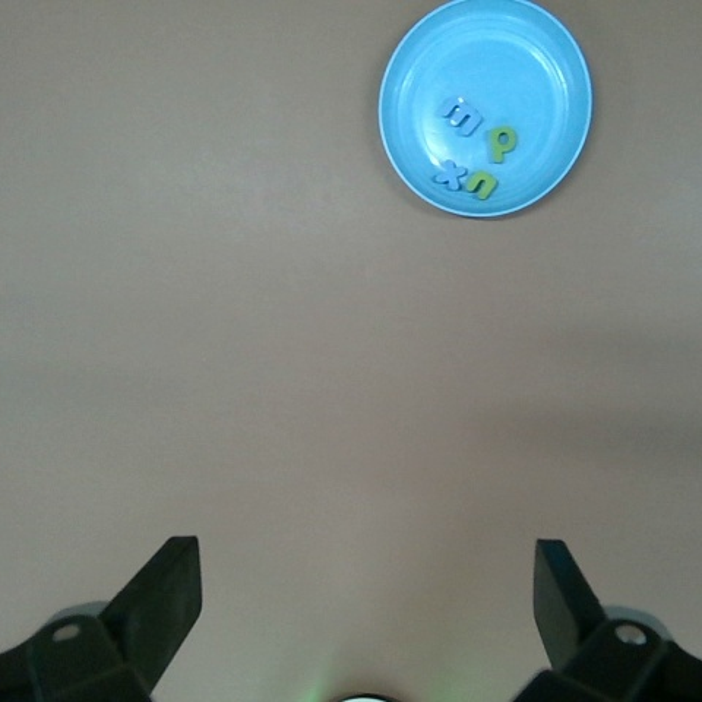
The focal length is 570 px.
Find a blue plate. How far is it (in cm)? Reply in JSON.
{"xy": [487, 91], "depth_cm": 54.4}
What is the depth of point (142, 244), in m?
0.607
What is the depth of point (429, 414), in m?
0.614
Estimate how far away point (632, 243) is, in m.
0.564
